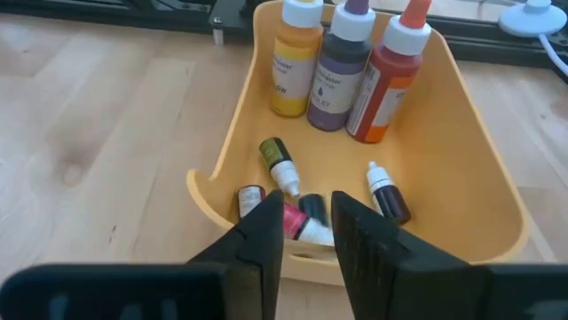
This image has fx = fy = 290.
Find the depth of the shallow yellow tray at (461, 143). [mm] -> The depth is 168 millimetres.
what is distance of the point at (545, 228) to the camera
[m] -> The point at (545, 228) sits about 0.182 metres away.
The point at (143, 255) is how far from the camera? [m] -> Somewhere near 0.153 metres.
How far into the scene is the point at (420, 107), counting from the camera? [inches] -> The point at (420, 107) sits about 8.6 inches away.
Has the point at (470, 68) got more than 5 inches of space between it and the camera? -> yes
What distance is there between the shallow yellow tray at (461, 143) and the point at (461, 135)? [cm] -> About 0.5 centimetres, straight-line.
